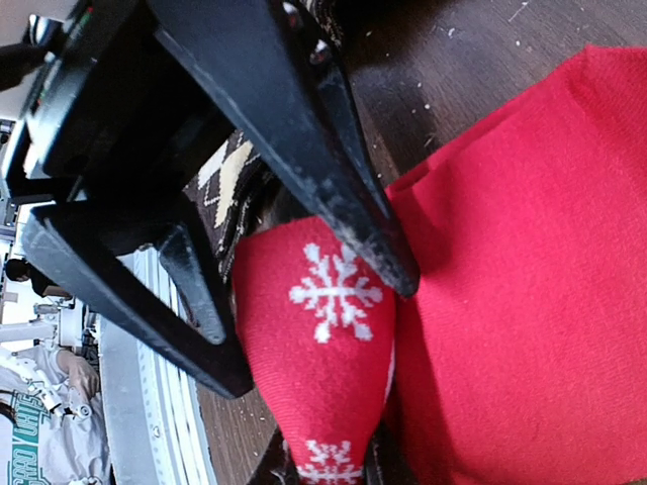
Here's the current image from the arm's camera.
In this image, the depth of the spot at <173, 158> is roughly 10.2 cm.
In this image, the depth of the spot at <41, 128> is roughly 6.3 cm.
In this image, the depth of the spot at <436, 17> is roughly 9.5 cm.
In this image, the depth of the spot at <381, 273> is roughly 6.9 cm.
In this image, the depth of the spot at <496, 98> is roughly 7.9 cm.
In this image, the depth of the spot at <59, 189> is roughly 8.0 cm.
